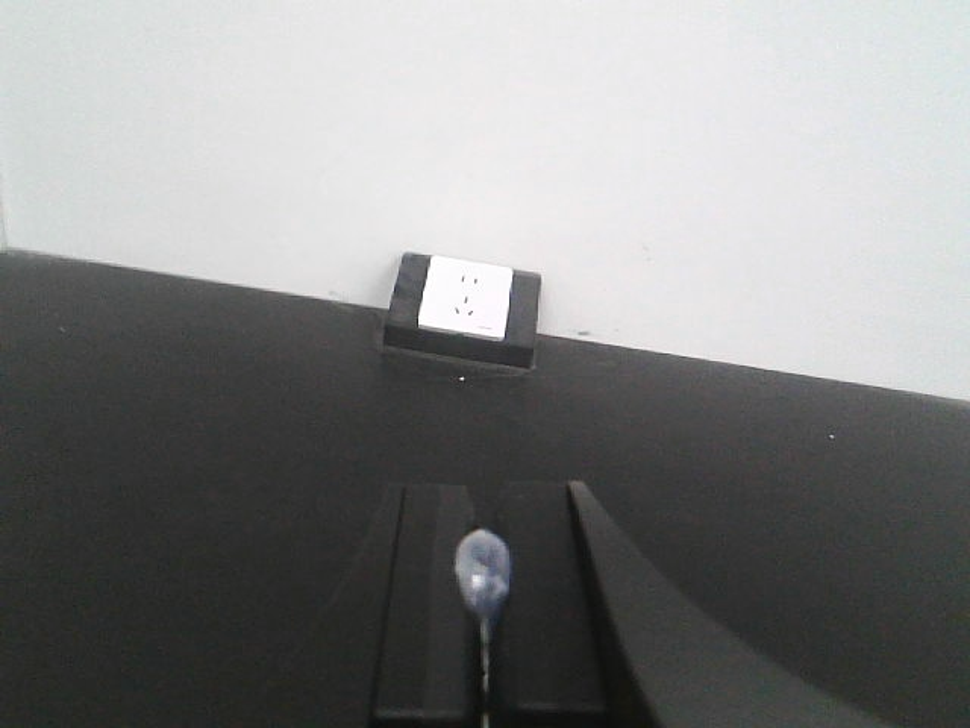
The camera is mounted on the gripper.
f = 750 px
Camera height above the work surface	33 cm.
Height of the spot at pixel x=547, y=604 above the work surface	26 cm.
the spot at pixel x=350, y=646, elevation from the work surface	27 cm.
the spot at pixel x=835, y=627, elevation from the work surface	0 cm.
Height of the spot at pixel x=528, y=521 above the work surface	26 cm.
